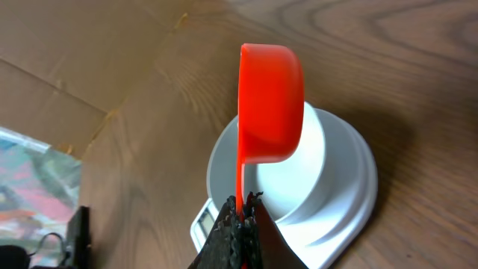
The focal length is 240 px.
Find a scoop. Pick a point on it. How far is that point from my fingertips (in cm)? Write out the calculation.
Where the fingertips would meet: at (236, 222), depth ≈ 9.5 cm
Scoop: at (271, 77), depth ≈ 10.5 cm
Forward = object depth - fingertip depth = 10.5 - 9.5 = 1.0 cm
Right of the fingertips ≈ 1.5 cm
Down from the fingertips ≈ -5.9 cm
Total distance = sqrt(forward^2 + right^2 + down^2) = sqrt(1.0^2 + 1.5^2 + (-5.9)^2) = 6.2 cm
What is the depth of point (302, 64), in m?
0.352
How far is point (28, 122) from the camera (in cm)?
82.3
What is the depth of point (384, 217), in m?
0.200
